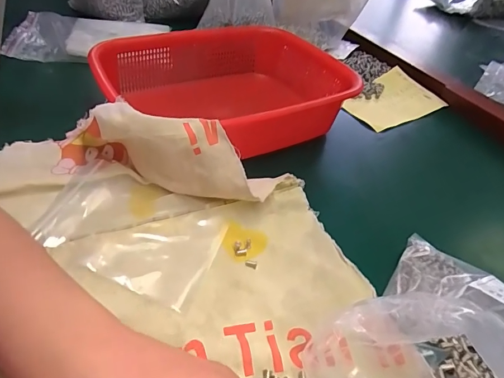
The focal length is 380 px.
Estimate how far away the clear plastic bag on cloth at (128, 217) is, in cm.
32.2
